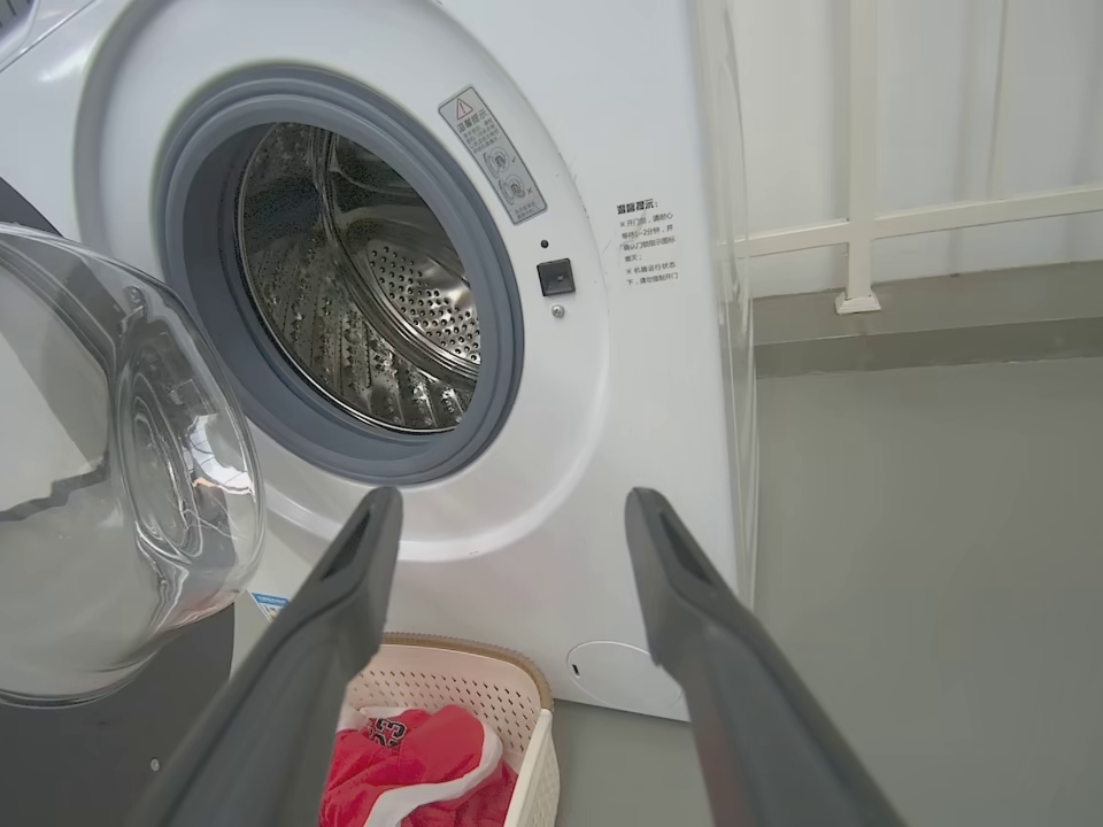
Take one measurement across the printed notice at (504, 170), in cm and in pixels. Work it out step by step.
True span: about 8.0 cm
Edge pixels: (455, 96), (534, 215)
Span in the image = sqrt((534 - 455)^2 + (215 - 96)^2) = 143 px
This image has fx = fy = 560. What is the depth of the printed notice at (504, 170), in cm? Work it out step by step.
Depth = focal length * true span / span in the image = 560 * 8.0 / 143 = 31.3 cm
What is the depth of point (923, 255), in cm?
102.4
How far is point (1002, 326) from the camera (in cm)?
90.6
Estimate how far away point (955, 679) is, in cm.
50.5
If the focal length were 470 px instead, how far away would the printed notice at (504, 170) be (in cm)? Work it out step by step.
Depth = focal length * true span / span in the image = 470 * 8.0 / 143 = 26.3 cm
